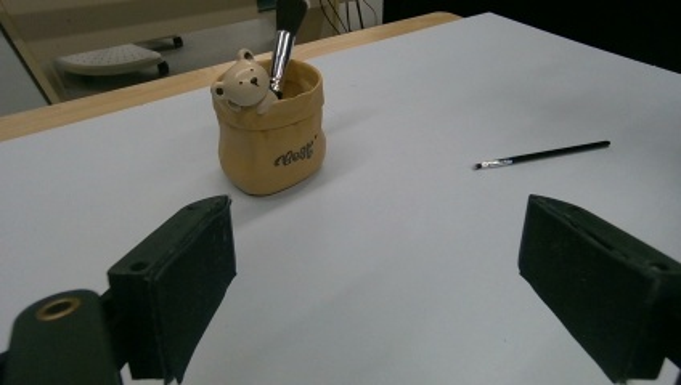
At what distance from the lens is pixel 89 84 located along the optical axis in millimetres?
1642

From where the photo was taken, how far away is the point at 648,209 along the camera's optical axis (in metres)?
0.273

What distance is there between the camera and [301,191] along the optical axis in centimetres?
27.7

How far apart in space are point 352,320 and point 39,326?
16.3cm

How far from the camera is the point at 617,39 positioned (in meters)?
0.970

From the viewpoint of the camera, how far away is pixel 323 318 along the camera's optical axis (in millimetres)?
201

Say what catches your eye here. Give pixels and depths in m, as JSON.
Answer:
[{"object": "thin brush", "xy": [542, 154], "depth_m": 0.315}, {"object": "holder", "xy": [270, 133], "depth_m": 0.236}]

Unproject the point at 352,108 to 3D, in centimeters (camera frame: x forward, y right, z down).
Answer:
(37.3, 1.2, -9.0)

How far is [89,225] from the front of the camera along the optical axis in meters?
0.247

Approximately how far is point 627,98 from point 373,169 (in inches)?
13.30

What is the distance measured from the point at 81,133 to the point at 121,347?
0.341 meters

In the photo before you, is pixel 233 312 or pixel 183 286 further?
pixel 233 312

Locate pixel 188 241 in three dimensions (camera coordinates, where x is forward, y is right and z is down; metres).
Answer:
(0.073, -0.032, 0.010)

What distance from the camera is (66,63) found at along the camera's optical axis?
1583 millimetres

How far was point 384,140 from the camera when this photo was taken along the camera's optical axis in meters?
0.331

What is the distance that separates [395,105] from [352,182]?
0.136 m

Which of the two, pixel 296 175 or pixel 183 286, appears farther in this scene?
pixel 296 175

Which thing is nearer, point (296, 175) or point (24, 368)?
point (24, 368)
